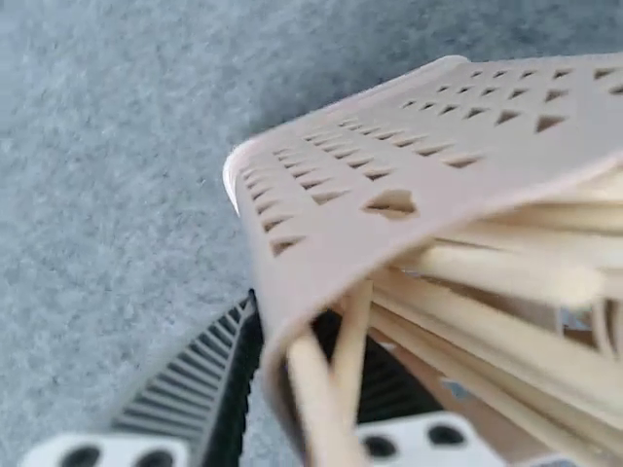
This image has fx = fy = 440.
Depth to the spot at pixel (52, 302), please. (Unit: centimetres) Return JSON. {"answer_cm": 28.2}
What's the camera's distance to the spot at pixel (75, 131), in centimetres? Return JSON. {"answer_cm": 25.9}
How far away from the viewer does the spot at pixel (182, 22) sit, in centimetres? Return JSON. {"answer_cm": 24.5}
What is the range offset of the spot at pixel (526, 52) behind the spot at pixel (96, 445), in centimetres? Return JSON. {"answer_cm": 17.4}
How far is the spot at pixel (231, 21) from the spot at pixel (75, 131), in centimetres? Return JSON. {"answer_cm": 11.0}
